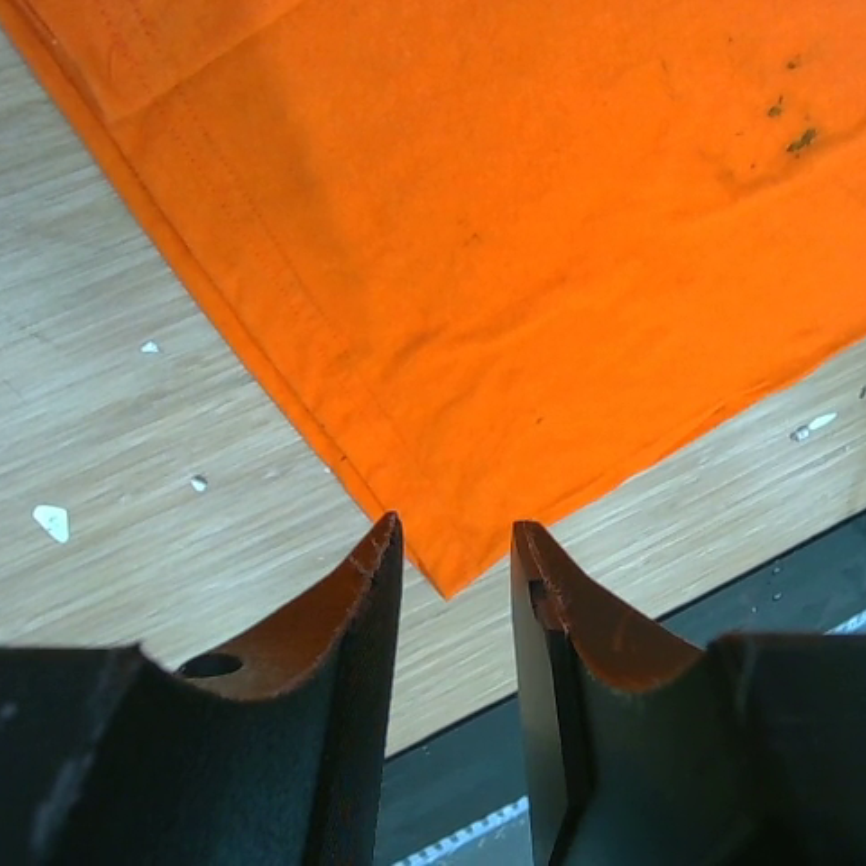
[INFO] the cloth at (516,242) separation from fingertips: 4.8in
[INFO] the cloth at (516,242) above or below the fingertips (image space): above
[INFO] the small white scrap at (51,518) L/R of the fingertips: left
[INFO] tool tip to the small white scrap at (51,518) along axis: 1.8in
